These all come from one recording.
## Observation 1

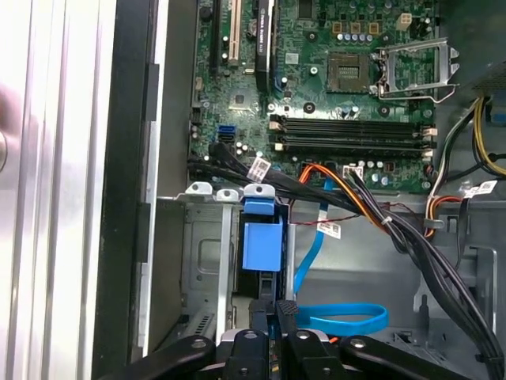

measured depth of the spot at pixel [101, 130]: 0.348 meters
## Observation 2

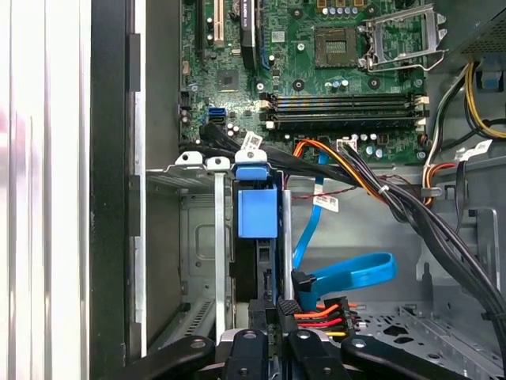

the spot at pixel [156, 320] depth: 0.235 meters
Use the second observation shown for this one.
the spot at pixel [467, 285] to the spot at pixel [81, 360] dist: 0.368 meters
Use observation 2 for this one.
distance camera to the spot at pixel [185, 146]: 0.282 meters
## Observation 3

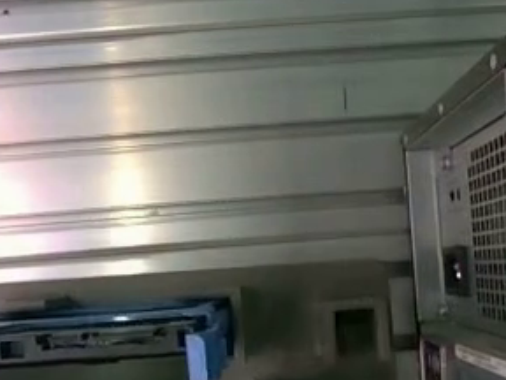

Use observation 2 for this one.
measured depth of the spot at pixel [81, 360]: 0.334 meters
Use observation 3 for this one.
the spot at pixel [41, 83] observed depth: 0.391 meters
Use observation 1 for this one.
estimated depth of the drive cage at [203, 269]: 0.331 meters
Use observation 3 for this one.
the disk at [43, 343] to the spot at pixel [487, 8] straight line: 0.304 meters
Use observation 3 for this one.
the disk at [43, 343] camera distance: 0.221 meters
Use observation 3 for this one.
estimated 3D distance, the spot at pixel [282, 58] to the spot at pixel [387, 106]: 0.064 meters
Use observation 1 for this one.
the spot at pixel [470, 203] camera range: 0.243 meters
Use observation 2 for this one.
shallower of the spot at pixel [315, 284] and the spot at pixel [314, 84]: The spot at pixel [315, 284]
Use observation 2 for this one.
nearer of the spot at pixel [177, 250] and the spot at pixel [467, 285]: The spot at pixel [467, 285]
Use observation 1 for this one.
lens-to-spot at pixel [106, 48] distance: 0.353 meters
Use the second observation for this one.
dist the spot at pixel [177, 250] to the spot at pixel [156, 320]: 0.085 meters
